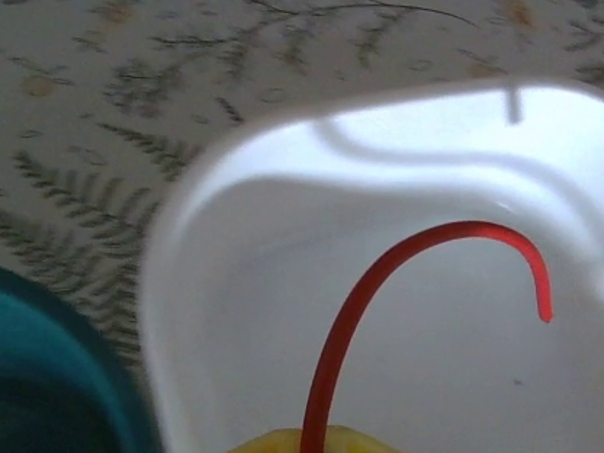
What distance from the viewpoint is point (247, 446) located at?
8.2 centimetres

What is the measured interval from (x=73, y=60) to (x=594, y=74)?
225 mm

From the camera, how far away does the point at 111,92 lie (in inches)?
8.01

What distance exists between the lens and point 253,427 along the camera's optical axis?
170 millimetres

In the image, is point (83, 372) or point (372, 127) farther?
point (372, 127)

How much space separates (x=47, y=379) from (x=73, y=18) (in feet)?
0.433

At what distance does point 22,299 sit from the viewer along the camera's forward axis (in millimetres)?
117

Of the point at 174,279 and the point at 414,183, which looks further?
the point at 414,183

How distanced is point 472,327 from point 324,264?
5.8 centimetres

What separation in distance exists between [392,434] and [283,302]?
0.055 metres

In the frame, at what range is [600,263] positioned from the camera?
0.640 feet

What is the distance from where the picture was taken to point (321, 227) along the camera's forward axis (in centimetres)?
19.5

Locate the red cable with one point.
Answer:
(472,230)

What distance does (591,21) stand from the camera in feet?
0.898

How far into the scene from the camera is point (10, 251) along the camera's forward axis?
17.7 centimetres

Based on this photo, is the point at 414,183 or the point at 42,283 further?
the point at 414,183

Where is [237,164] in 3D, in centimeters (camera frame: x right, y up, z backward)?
(-2.0, 1.9, -17.4)

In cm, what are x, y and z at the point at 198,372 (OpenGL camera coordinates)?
(-3.2, -4.5, -17.1)
